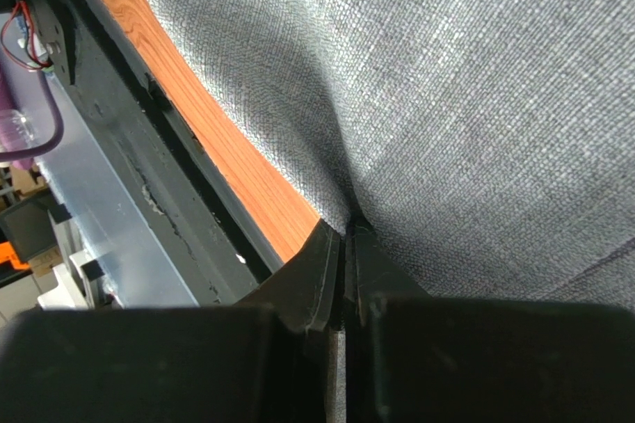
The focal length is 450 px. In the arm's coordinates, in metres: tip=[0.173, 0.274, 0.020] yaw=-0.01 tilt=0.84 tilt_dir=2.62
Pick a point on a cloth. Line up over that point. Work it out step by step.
Cloth: pixel (498, 83)
Spot straight below the gripper: (341, 222)
Offset right in the picture: about 0.047 m
Offset up in the picture: about 0.058 m
Picture right, in the arm's axes = (cos(yaw), sin(yaw)) = (cos(-0.01), sin(-0.01)) = (1.000, -0.010)
Picture up, in the arm's axes = (-sin(yaw), cos(yaw)) = (0.010, 1.000)
Move = offset right * picture right + offset up * picture up = 0.047 * (1.000, -0.010) + 0.058 * (0.010, 1.000) = (0.048, 0.058) m
Goal = tip + move = (0.173, 0.274) + (0.048, 0.058) = (0.221, 0.332) m
Distance to move = sqrt(0.048^2 + 0.058^2) = 0.075 m
Lined up before moving (within 0.02 m)? 0.075 >= 0.02, so no
